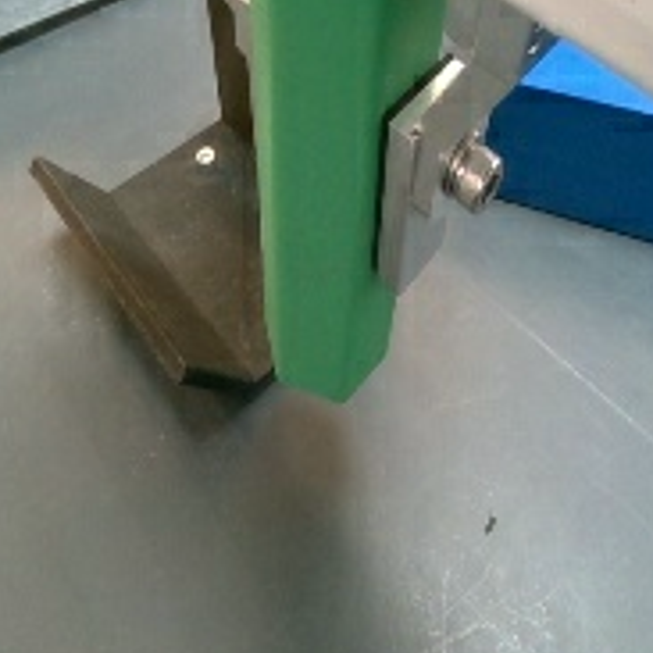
* **the surface at (x=1, y=569) compared to the surface at (x=465, y=358), nearer:** surface at (x=1, y=569)
* **the surface at (x=465, y=358) ↔ the surface at (x=1, y=569) distance (inches):** 7
* **the surface at (x=148, y=265) ↔ the surface at (x=355, y=173) distance (inches):** 6
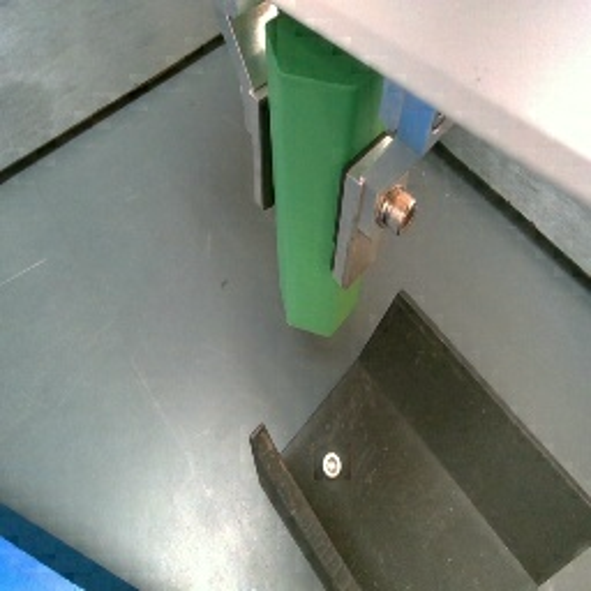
* **the surface at (x=33, y=557) compared to the surface at (x=42, y=506), nearer:** surface at (x=33, y=557)
* **the surface at (x=33, y=557) ↔ the surface at (x=575, y=365) distance (inches):** 11
* **the surface at (x=199, y=188) ↔ the surface at (x=388, y=204) distance (inches):** 7
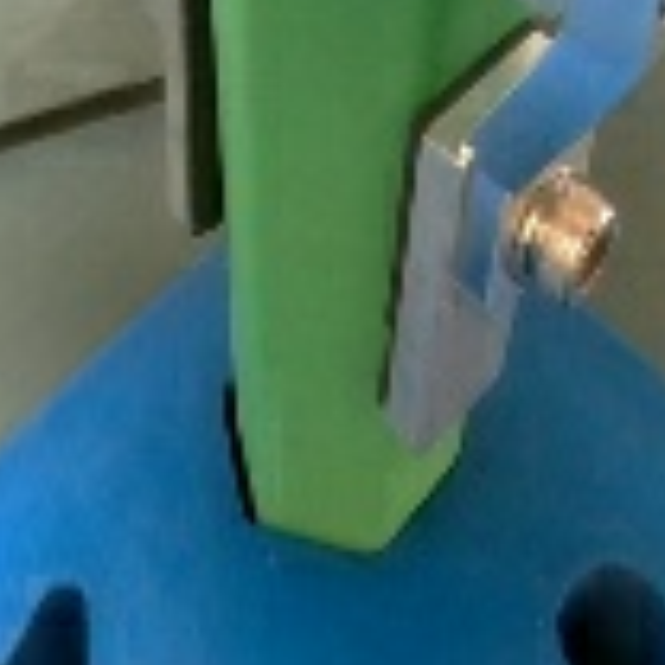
* **the surface at (x=585, y=226) compared to the surface at (x=661, y=220), nearer:** surface at (x=585, y=226)
* **the surface at (x=661, y=220) ↔ the surface at (x=246, y=60) distance (inches):** 7
* **the surface at (x=559, y=278) ↔ the surface at (x=578, y=559) distance (inches):** 3
